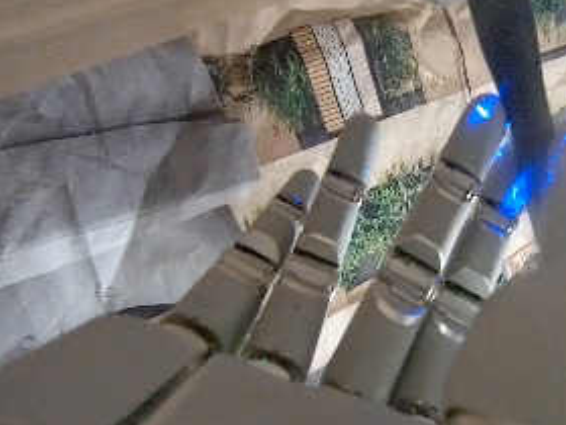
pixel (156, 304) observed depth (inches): 22
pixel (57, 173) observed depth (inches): 21
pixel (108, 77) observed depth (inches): 21
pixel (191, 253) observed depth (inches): 22
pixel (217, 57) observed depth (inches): 22
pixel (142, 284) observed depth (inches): 22
